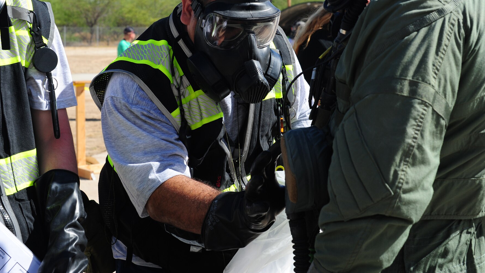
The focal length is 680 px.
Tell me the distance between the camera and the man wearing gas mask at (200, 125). 4.7 feet
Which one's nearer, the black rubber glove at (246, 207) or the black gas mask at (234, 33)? the black rubber glove
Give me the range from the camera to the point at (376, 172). 3.2 feet
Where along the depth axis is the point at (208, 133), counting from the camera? 4.7 feet
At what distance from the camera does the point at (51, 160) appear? 4.7 feet
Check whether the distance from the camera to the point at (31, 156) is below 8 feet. yes
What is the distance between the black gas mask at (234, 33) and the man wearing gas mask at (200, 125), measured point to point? 0.7 feet
